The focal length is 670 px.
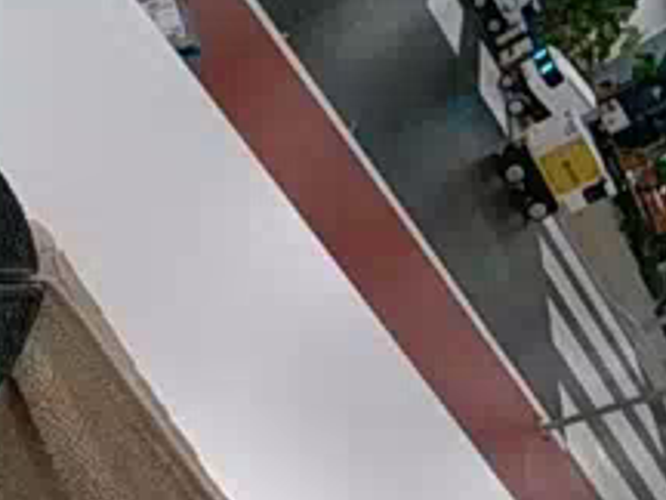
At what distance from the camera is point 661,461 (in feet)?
19.28

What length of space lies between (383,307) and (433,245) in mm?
919

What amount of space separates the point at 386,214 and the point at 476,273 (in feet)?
3.34

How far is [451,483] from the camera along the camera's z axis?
49.9cm

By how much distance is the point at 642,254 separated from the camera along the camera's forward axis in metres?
10.11

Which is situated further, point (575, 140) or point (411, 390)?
point (575, 140)

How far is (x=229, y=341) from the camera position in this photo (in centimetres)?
35.8

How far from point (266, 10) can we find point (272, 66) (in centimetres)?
38.0

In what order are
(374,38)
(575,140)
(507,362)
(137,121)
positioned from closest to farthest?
(137,121), (507,362), (374,38), (575,140)

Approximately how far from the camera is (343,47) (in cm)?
368.3

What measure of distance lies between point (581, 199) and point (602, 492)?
2377 mm

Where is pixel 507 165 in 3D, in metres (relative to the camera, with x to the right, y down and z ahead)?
(1.392, -0.683, 5.633)

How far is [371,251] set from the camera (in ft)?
9.04

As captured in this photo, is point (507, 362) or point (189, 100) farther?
point (507, 362)

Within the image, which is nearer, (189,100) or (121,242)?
(121,242)

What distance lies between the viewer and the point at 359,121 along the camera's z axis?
3.36 metres

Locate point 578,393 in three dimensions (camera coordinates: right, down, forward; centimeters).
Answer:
(159.2, 94.7, 452.8)

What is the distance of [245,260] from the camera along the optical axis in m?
0.40

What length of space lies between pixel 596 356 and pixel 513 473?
9.307ft

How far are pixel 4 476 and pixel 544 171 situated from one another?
5.55 meters

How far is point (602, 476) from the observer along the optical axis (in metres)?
4.15

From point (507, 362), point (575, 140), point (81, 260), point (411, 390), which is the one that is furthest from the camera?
point (575, 140)

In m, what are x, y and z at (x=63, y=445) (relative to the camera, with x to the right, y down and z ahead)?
(-0.103, 0.074, 0.241)
